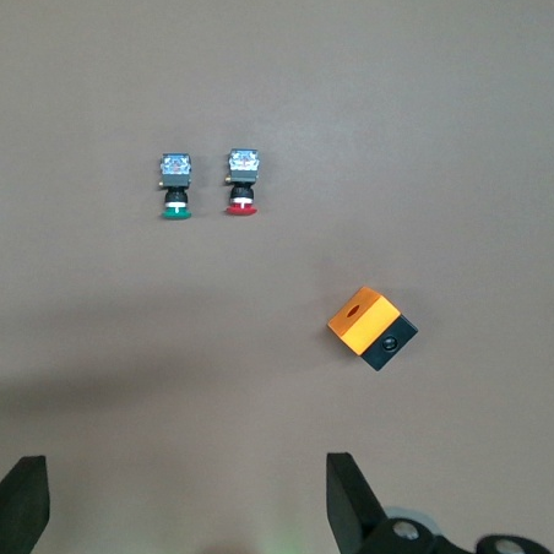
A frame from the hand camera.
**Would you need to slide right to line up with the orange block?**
yes

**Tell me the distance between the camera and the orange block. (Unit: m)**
0.566 m

